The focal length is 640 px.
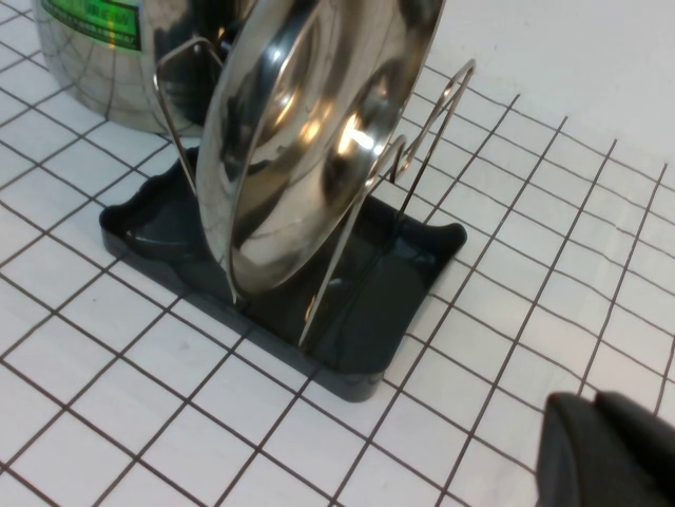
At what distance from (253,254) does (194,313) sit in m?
0.09

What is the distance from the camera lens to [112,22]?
1.340ft

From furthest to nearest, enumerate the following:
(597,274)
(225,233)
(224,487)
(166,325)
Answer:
1. (597,274)
2. (166,325)
3. (224,487)
4. (225,233)

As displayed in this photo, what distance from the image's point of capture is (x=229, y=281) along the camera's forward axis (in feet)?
0.97

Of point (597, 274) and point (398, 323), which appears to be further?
point (597, 274)

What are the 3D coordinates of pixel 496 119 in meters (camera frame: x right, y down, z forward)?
(0.142, -0.130, 0.568)

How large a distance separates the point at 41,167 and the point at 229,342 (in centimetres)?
18.9

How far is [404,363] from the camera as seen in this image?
0.40 metres

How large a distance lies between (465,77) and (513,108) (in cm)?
5.1

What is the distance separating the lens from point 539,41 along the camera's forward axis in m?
0.56

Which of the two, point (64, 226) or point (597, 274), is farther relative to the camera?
point (597, 274)

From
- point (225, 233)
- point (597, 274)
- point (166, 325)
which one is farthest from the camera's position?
point (597, 274)

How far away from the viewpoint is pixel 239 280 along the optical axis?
313 millimetres

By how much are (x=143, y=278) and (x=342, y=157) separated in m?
0.15

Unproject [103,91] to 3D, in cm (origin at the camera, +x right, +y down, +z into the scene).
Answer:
(-16.5, -12.5, 45.9)

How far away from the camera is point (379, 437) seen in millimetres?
368

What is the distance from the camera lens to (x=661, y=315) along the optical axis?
0.46 metres

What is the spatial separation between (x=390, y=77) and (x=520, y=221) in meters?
0.18

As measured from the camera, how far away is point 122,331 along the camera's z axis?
38.1cm

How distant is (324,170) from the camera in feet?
1.23

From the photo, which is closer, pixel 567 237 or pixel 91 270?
pixel 91 270

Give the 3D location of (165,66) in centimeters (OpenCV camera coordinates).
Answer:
(-11.3, -13.3, 42.7)

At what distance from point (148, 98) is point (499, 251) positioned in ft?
0.90
